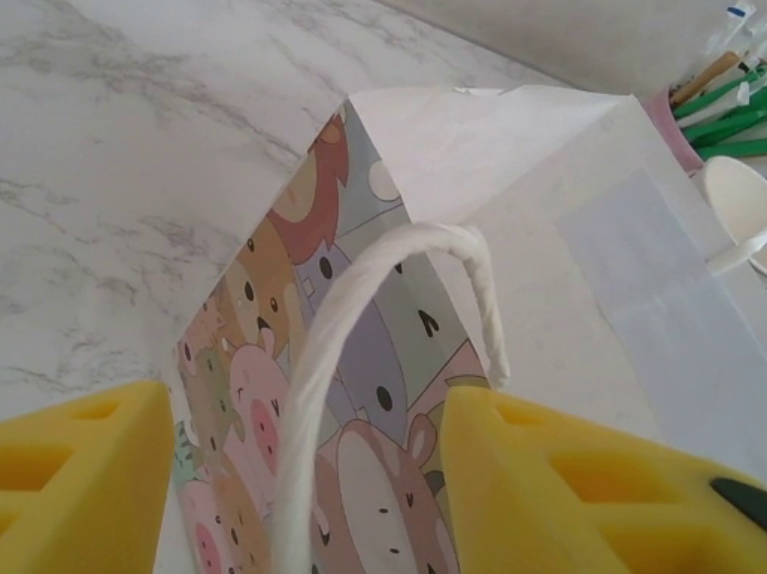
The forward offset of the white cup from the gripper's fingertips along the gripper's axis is 10.2 in.
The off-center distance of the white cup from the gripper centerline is 10.6 in to the right.
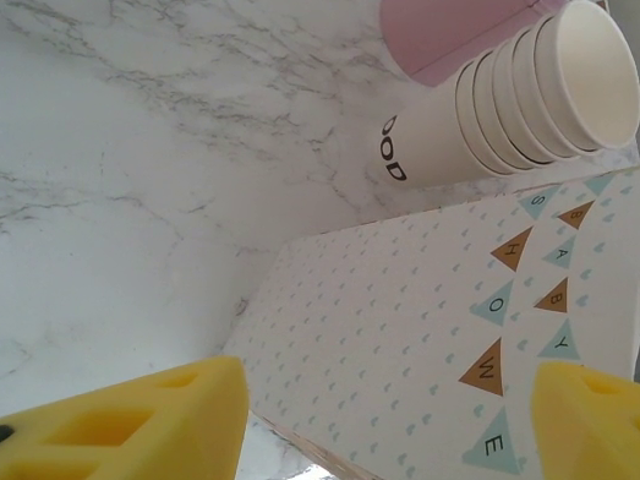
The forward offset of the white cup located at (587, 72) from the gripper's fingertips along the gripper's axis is 8.3 in.
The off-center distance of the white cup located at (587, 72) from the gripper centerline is 4.3 in to the right.
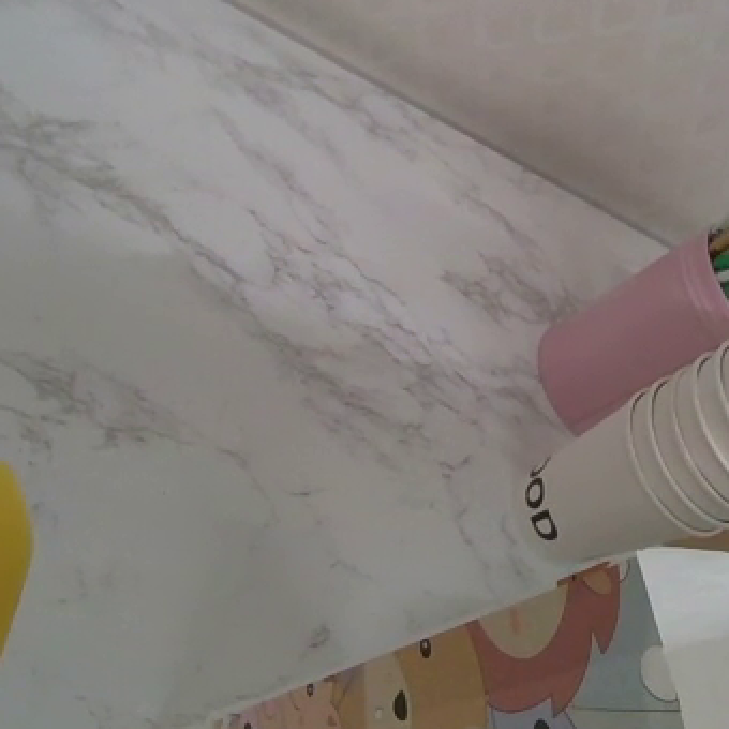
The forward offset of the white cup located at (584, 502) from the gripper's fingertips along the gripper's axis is 11.2 in.
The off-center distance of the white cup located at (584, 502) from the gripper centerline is 3.6 in to the right.
